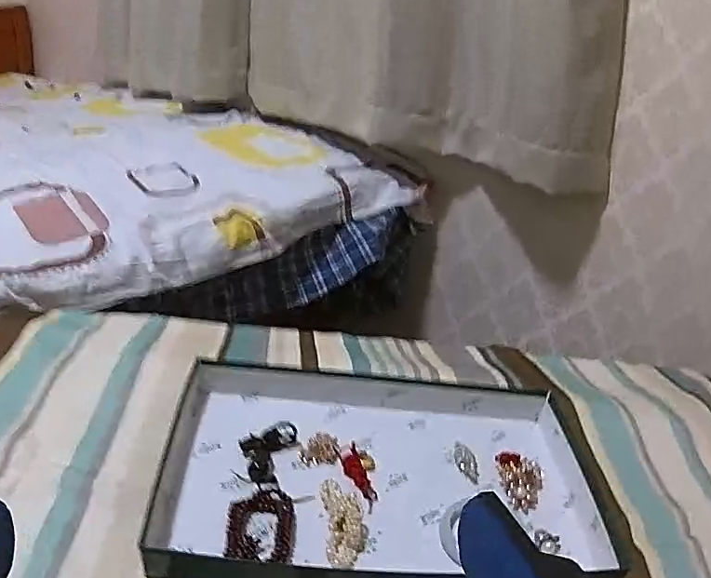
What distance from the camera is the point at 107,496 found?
35.8 cm

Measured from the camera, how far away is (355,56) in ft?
3.540

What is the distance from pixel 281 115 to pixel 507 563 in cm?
129.8

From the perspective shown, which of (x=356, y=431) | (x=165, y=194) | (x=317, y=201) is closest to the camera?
(x=356, y=431)

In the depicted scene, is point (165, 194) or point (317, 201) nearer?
point (165, 194)

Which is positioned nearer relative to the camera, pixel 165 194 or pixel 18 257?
pixel 18 257

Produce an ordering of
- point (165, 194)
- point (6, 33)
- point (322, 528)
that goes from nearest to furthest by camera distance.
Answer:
point (322, 528) < point (165, 194) < point (6, 33)

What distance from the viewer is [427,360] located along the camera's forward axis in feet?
2.015

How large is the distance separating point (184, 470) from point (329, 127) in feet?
3.056

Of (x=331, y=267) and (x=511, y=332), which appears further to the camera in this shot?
(x=511, y=332)

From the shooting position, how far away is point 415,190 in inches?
45.31

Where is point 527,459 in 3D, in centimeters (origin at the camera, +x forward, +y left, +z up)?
(47.4, -15.6, -14.4)

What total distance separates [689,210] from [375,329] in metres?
0.784

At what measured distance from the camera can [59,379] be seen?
466mm

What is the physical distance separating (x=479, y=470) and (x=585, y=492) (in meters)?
0.093

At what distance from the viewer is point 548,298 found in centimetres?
108.4

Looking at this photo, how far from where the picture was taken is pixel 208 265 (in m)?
0.837

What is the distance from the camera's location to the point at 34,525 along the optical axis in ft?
1.039

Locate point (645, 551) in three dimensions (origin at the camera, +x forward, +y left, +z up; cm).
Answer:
(38.7, -24.6, -19.9)

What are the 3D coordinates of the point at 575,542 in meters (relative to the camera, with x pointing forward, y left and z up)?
(0.391, -0.179, -0.187)

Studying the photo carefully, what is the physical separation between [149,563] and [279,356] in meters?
0.289

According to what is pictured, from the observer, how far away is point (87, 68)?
2.050m

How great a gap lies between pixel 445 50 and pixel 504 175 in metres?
0.260
